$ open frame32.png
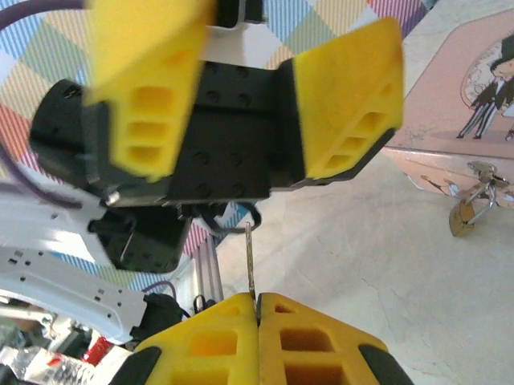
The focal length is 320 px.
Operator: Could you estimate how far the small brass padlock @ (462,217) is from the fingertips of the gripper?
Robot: about 28.7 centimetres
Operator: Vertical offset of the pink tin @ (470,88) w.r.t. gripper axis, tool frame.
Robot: up 3.1 centimetres
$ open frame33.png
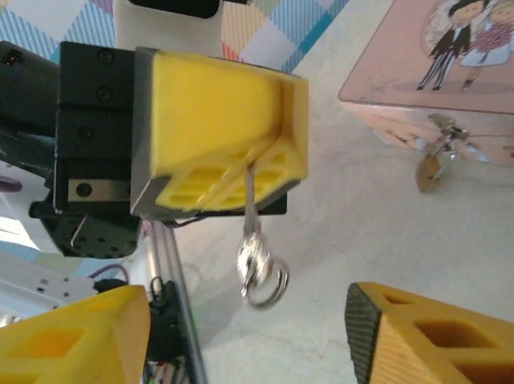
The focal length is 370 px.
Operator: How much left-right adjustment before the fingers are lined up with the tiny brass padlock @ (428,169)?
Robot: right 16.7 centimetres
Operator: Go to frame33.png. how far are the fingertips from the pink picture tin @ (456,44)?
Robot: about 30.2 centimetres
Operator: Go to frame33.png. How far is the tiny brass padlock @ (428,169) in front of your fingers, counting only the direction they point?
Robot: about 22.9 centimetres
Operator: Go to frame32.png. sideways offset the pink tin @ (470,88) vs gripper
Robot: right 20.3 centimetres
